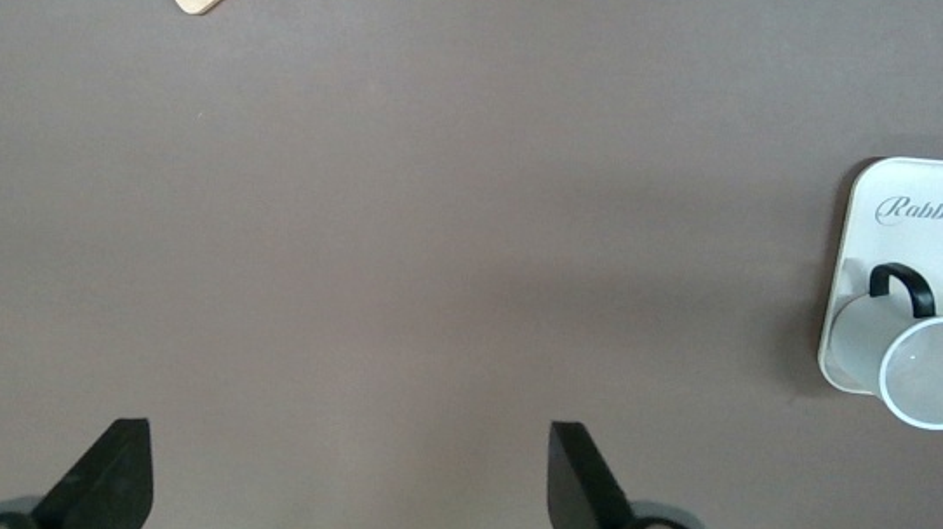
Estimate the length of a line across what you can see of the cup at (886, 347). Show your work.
Actual size ≈ 12.0 cm
Edges: (886, 263), (886, 404)
Size in the image = 404 - 263 = 141 px
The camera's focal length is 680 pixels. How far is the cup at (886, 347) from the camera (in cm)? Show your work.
Distance from the camera = focal length · actual size / size in the image = 680 · 12.0 / 141 = 57.9 cm
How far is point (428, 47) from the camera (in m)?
0.61
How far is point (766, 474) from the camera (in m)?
0.66
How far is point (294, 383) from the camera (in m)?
0.68
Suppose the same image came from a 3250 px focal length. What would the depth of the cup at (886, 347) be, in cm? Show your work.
Distance from the camera = focal length · actual size / size in the image = 3250 · 12.0 / 141 = 276.6 cm
